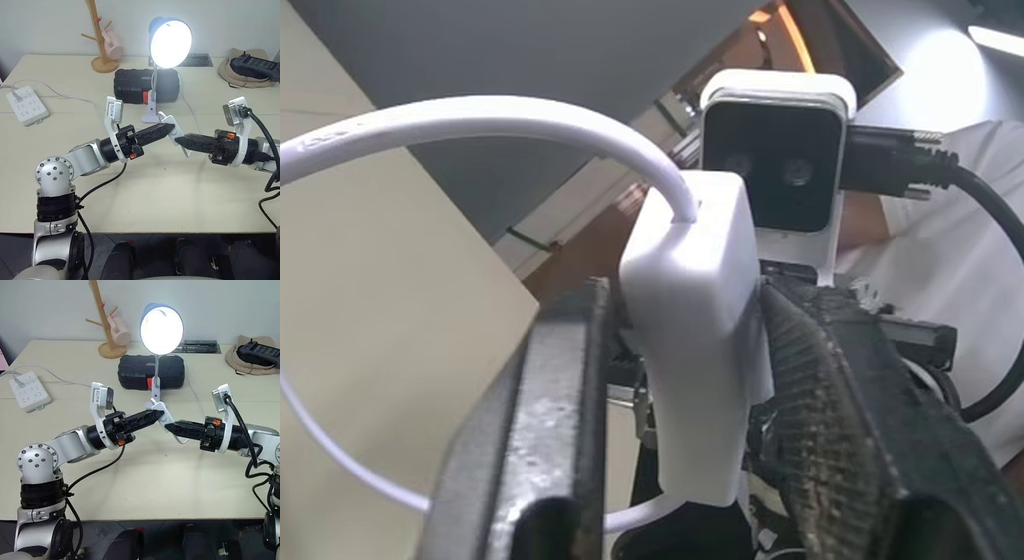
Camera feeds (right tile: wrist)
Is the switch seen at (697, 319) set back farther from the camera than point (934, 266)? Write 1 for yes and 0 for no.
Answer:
0
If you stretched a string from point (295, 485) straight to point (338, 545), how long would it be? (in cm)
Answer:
3.1 cm.
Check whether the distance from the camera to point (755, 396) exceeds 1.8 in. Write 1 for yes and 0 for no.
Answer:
1
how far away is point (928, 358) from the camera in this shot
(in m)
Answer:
0.194 m.
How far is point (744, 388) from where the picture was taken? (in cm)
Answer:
10.3 cm.
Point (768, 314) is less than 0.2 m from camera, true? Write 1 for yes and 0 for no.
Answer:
1
